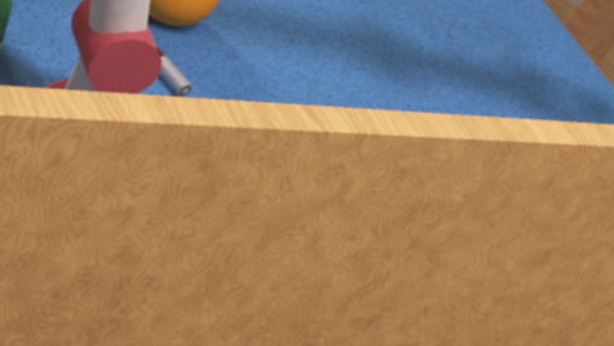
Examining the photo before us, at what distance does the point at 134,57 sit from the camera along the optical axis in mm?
1069

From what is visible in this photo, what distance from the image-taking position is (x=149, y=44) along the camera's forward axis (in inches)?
41.94

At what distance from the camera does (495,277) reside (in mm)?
917

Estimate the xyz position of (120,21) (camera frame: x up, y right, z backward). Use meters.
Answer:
(0.104, -0.128, -1.055)

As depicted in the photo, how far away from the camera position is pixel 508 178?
0.85 metres

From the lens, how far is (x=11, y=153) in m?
0.68

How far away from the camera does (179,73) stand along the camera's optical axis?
1.25 m

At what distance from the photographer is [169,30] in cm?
131.9

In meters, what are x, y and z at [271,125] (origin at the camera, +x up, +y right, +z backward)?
(0.023, -0.017, -0.738)

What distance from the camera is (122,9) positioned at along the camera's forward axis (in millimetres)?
1048

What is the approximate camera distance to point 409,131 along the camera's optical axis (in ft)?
2.59
